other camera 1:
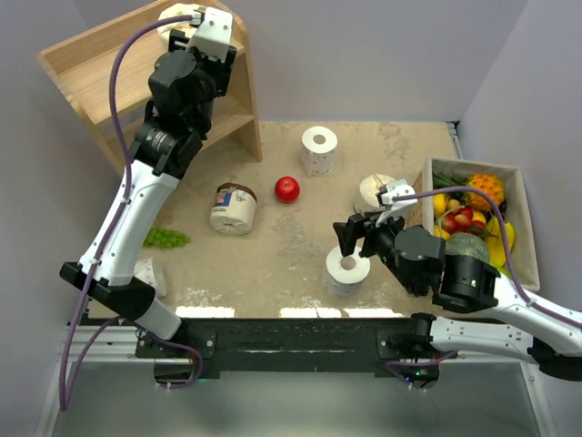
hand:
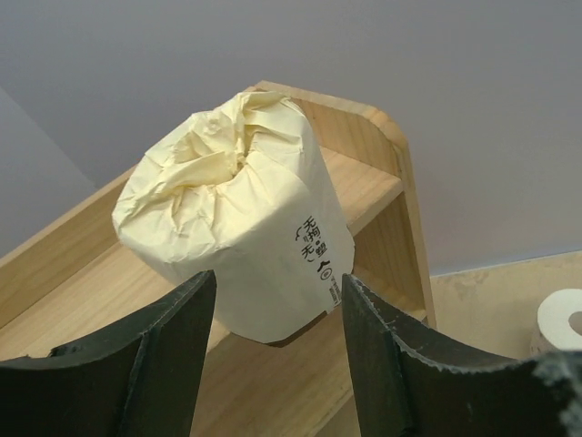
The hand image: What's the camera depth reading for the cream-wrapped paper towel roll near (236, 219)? 15.3 cm
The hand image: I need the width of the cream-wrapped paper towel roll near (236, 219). 9.4 cm
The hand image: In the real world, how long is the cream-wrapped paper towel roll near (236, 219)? 13.6 cm
